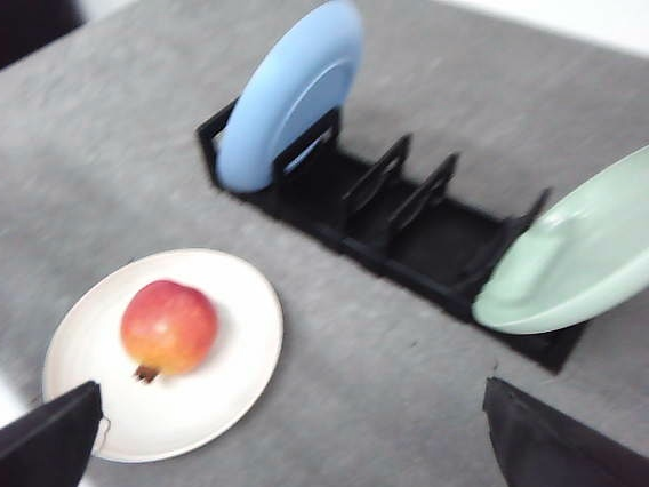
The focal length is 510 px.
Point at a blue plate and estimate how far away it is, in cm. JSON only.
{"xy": [304, 77], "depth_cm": 43.2}
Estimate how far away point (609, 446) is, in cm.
8.7
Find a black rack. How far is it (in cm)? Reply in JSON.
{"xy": [422, 239], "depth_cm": 50.7}
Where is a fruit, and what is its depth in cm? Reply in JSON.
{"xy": [170, 319], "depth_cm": 39.4}
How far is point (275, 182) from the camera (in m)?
0.52
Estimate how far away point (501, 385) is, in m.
0.12
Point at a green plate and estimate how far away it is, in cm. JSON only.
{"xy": [578, 262], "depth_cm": 42.6}
